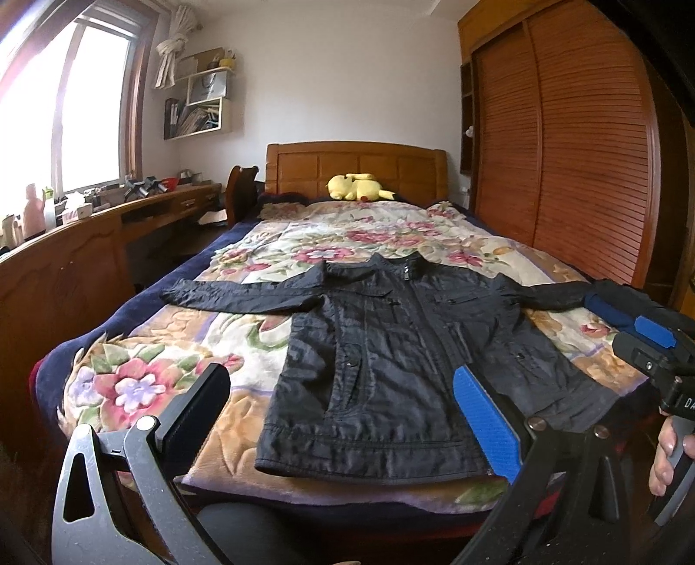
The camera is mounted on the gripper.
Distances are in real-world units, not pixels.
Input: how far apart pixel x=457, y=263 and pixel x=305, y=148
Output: 156.3 cm
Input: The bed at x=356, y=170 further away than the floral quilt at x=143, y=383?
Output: yes
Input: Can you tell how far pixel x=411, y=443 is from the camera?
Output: 24.4 cm
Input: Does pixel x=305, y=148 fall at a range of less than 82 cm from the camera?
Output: no
